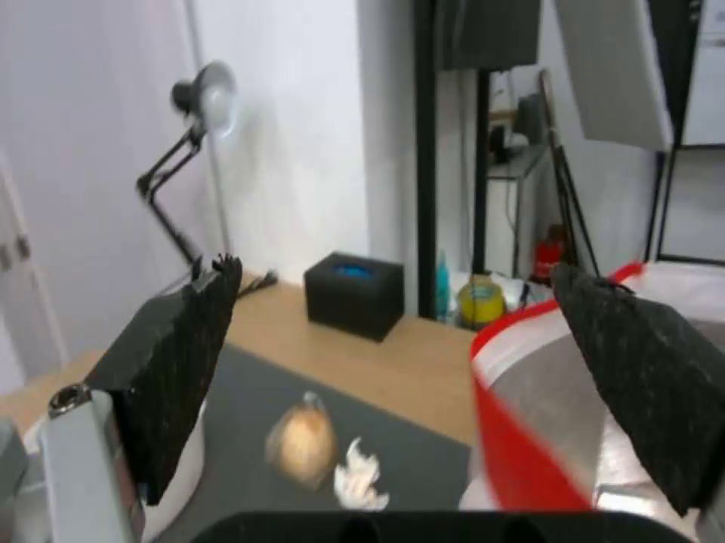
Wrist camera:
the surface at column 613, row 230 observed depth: 266.7 cm
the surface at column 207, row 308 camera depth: 9.7 cm
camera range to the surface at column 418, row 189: 92.8 cm
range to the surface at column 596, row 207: 268.4 cm
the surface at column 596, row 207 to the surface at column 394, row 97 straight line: 241.4 cm
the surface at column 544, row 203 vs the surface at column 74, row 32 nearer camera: The surface at column 74, row 32
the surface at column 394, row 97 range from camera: 90.6 cm
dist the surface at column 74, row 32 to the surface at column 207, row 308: 117.5 cm
